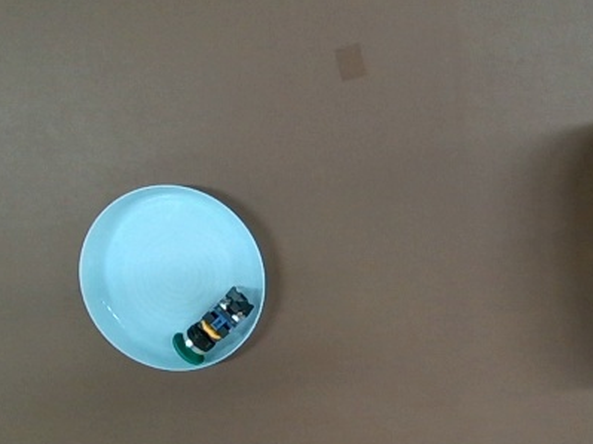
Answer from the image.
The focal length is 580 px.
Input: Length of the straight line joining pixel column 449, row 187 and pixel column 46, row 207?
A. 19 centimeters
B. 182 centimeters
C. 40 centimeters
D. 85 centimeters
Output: C
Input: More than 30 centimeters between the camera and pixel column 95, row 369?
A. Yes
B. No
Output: A
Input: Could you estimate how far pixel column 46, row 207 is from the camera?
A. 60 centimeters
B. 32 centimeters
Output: A
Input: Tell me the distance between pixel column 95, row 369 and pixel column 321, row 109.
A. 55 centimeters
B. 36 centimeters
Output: B
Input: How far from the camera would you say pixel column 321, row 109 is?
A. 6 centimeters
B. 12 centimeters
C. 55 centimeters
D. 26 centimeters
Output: C
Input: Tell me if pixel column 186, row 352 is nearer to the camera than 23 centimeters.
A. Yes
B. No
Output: B
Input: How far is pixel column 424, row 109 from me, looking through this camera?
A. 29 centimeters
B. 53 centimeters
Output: B
